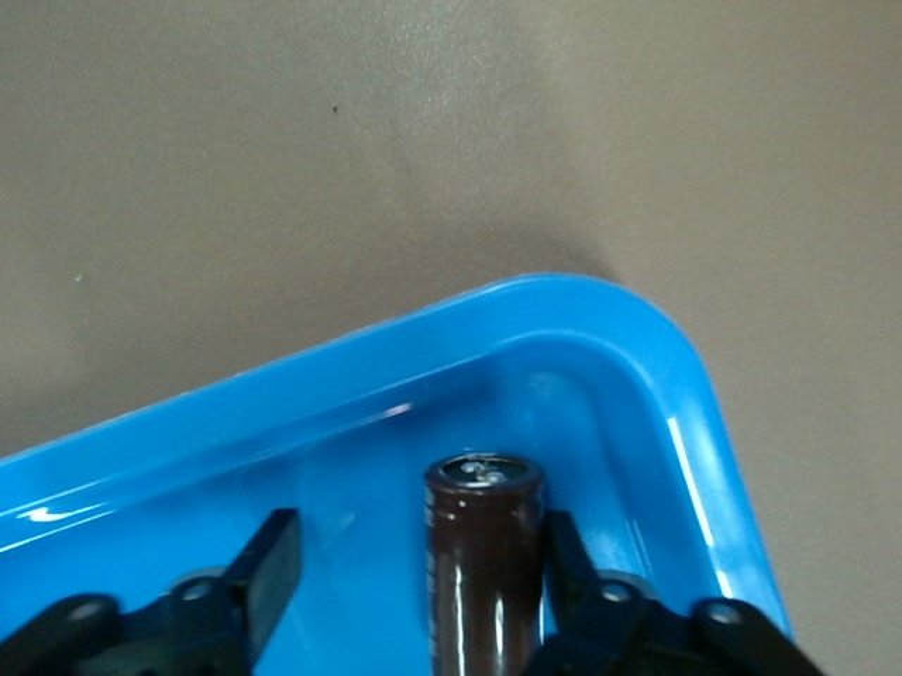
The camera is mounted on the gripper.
(1) The camera defines the axes x right, y down, z forward. What's the position of the dark brown capacitor relative to it in mm?
Solution: (6, 34, 121)
